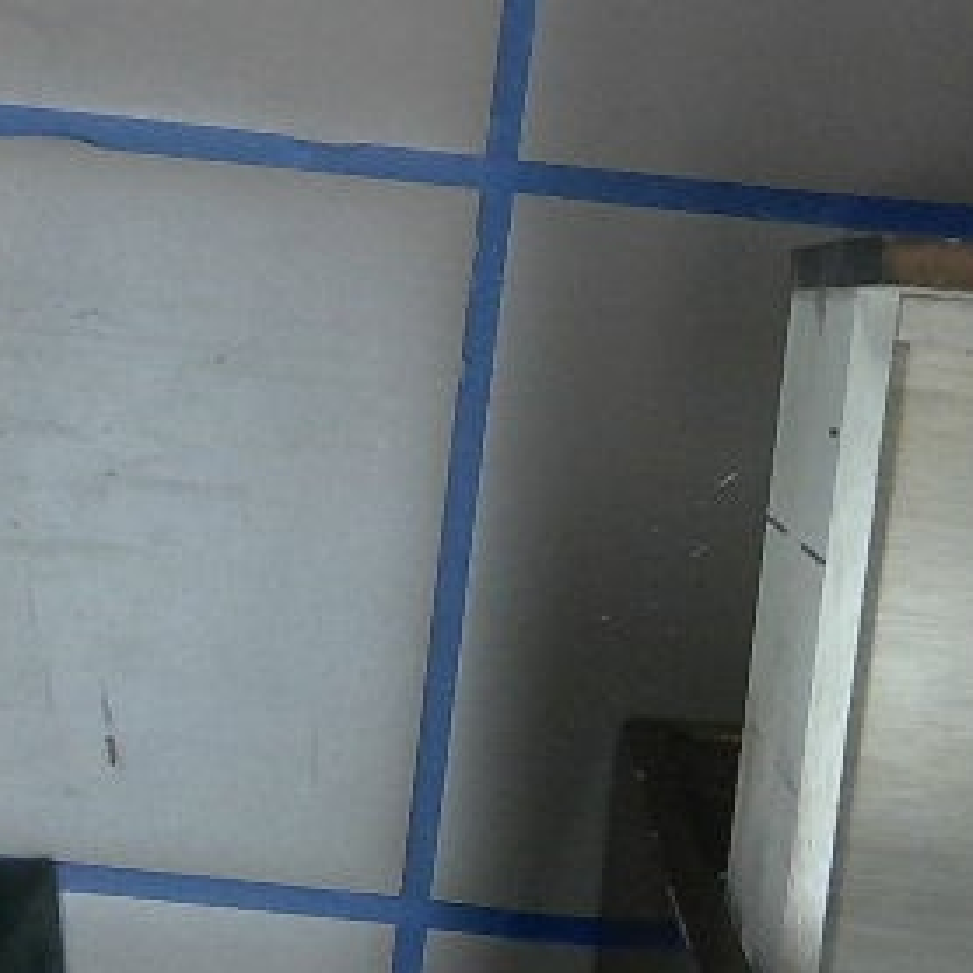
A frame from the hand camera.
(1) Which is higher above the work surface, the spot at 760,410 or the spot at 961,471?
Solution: spot at 961,471
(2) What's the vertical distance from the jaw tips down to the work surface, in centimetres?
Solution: 34.6
